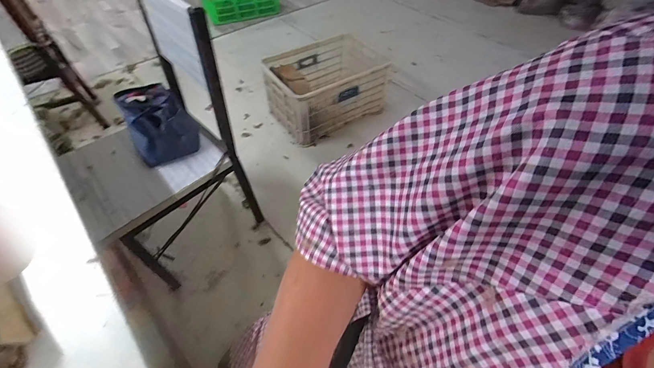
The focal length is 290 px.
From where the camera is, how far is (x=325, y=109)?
4.558ft

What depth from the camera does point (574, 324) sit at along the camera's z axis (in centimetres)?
15.5

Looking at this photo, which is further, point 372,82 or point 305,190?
point 372,82

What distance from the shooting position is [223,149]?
0.936 metres

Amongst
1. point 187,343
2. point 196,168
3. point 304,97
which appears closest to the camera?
point 196,168

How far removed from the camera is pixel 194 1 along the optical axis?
2.294 m

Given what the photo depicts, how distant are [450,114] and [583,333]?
0.144 meters

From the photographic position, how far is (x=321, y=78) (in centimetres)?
170.8

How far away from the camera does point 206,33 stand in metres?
0.621

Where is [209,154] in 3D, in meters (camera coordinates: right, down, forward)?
(-0.367, -0.092, 0.900)

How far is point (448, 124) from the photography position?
0.648 feet

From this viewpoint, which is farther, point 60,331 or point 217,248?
point 217,248

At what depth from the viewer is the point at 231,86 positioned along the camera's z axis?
1654mm

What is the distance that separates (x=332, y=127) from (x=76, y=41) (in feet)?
6.590

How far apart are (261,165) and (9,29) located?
1046mm

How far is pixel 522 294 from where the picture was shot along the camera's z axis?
0.175m

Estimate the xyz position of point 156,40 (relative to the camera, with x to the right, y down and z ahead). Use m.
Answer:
(-0.499, -0.419, 0.839)

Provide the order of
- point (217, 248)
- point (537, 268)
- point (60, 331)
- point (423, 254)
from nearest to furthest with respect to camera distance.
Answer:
point (537, 268) → point (423, 254) → point (60, 331) → point (217, 248)

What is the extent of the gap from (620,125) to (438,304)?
0.160 meters

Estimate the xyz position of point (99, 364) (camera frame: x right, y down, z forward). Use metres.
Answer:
(-0.236, 0.187, 0.298)

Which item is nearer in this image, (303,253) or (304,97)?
(303,253)

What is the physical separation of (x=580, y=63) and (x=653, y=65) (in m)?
0.025

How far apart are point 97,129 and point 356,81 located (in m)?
1.384
